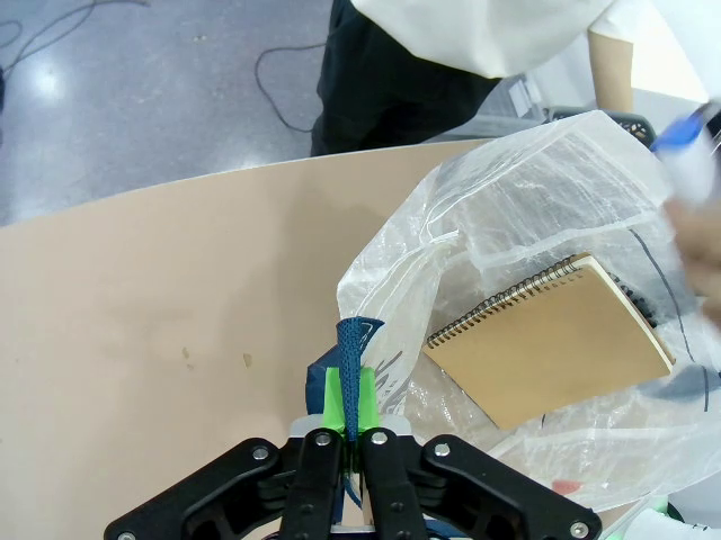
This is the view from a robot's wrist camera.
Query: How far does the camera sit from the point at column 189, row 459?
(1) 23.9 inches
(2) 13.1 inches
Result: (2) 13.1 inches
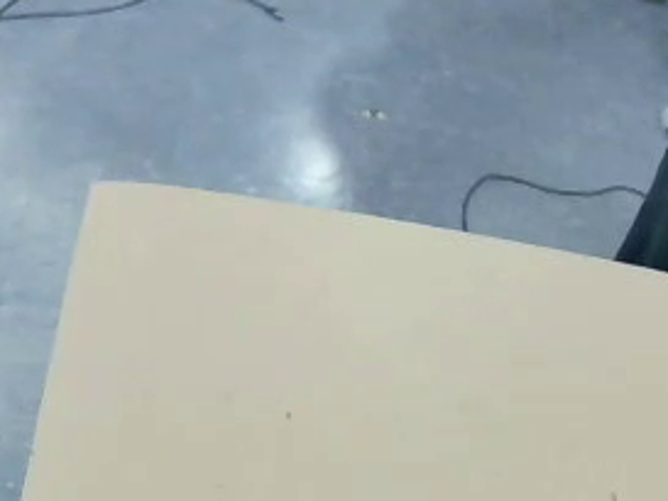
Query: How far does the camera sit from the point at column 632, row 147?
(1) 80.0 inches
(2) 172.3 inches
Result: (1) 80.0 inches
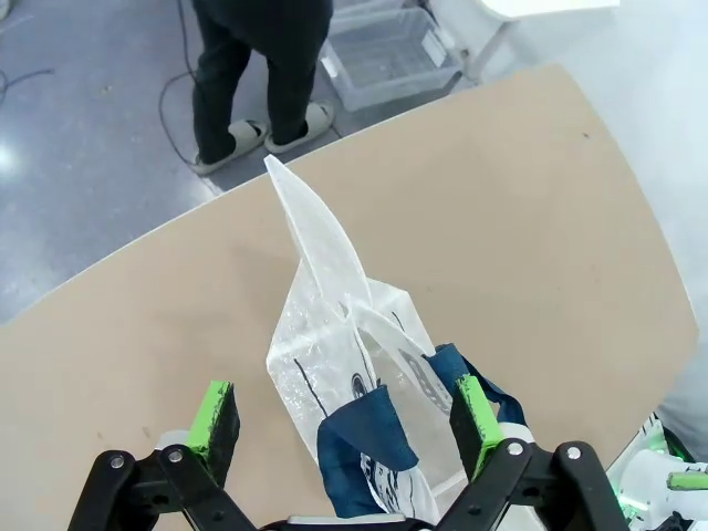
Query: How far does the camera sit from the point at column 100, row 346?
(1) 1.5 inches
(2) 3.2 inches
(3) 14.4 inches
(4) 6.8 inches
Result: (3) 14.4 inches
